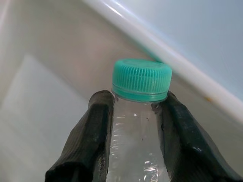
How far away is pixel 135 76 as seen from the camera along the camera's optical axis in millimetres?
73

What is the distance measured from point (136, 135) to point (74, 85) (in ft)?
0.281

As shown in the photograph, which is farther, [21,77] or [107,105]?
[21,77]

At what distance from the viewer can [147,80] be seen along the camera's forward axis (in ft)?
0.239

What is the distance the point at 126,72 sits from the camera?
2.93 inches

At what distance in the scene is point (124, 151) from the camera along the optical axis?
0.312 feet

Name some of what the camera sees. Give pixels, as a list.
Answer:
- clear water bottle (135, 137)

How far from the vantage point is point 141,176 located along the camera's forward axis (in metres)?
0.096

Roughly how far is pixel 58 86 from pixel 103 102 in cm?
9.8

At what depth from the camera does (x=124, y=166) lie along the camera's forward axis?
3.78 inches

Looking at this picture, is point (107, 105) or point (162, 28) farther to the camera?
point (162, 28)

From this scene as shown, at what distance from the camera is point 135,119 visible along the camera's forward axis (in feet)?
0.289

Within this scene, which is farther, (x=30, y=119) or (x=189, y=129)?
(x=30, y=119)

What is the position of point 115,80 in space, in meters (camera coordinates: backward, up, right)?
(-0.081, 0.004, -0.003)

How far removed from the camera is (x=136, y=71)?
0.238ft

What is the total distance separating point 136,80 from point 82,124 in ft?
0.103

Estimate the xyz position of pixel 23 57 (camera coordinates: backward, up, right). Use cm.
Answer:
(-16.4, 3.3, -10.6)
